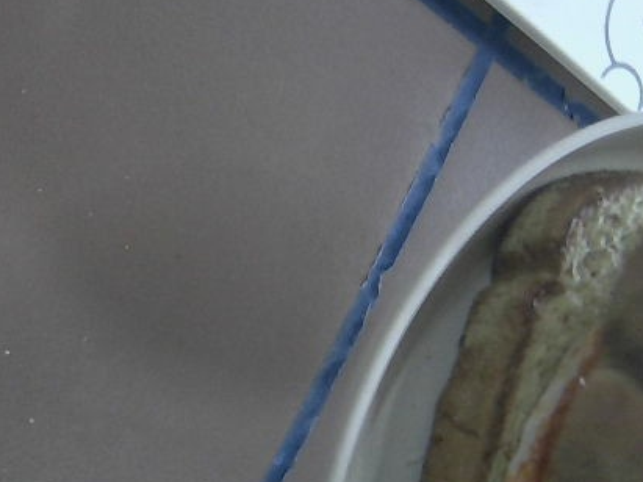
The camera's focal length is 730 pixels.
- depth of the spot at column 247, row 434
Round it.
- 0.28 meters
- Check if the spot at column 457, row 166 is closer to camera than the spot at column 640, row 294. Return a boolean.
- False
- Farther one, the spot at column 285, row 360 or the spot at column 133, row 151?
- The spot at column 285, row 360
